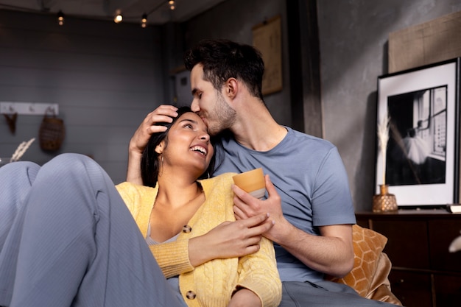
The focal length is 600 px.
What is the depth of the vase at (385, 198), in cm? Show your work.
Edge pixels: (383, 184), (383, 212)
Physical size: about 18.1 cm
Size in the image = 212 - 184 = 28 px
Depth = focal length * physical size / size in the image = 600 * 18.1 / 28 = 387.9 cm
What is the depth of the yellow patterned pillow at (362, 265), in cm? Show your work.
Edge pixels: (373, 230), (353, 289)
Physical size: about 24.9 cm
Size in the image = sqrt((373 - 353)^2 + (289 - 230)^2) = 62 px
Depth = focal length * physical size / size in the image = 600 * 24.9 / 62 = 241.0 cm
